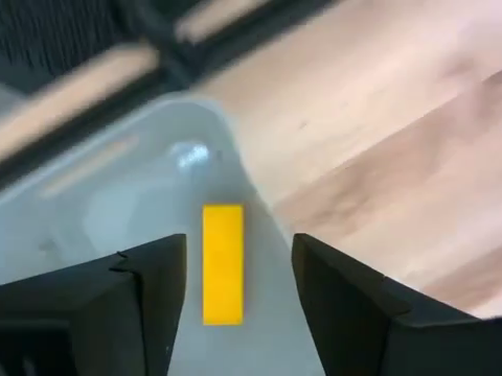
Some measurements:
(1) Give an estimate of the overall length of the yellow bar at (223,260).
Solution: I make the yellow bar at (223,260) about 7.4 cm.
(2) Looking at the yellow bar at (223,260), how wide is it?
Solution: It's about 2.6 cm across.
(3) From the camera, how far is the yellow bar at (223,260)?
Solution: Its depth is about 20.7 cm.
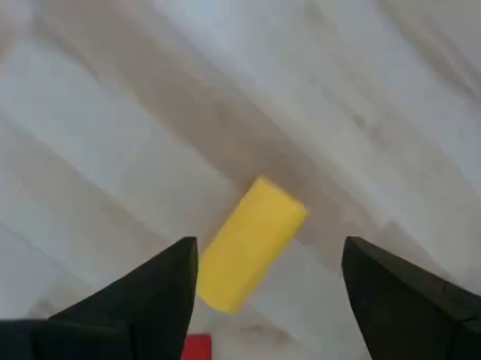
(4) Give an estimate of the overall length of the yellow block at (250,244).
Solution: I make the yellow block at (250,244) about 6.2 cm.
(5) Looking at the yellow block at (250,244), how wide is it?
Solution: It's about 2.9 cm across.
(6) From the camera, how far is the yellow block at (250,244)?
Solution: Its depth is about 15.7 cm.
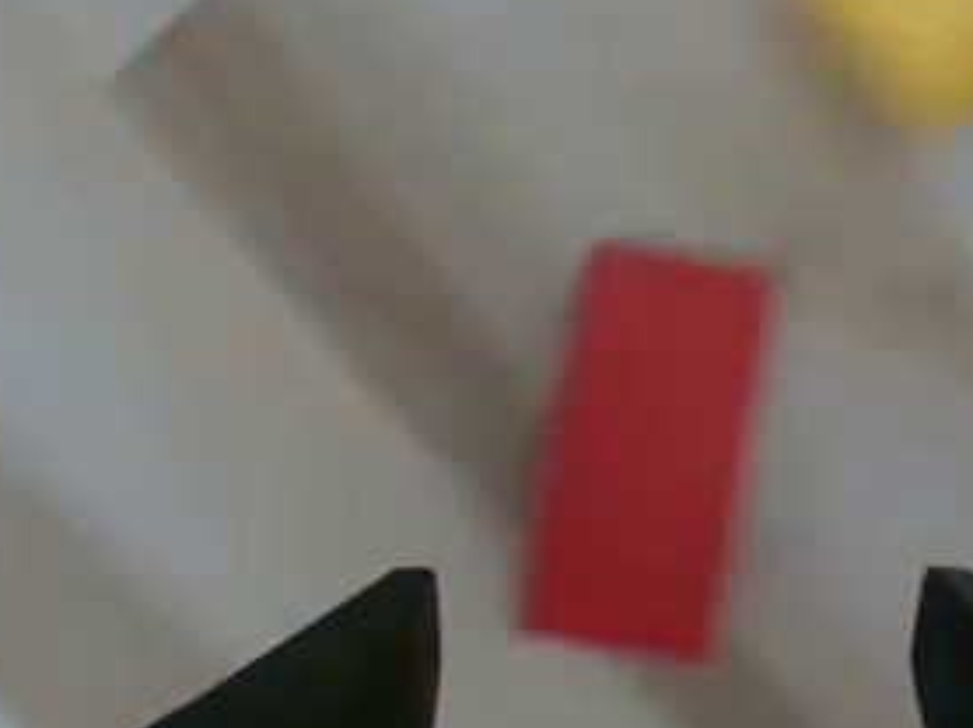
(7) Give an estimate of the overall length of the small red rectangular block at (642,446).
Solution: I make the small red rectangular block at (642,446) about 6.2 cm.
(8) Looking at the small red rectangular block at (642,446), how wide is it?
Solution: It's about 3.1 cm across.
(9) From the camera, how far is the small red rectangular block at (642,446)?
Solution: Its depth is about 17.6 cm.
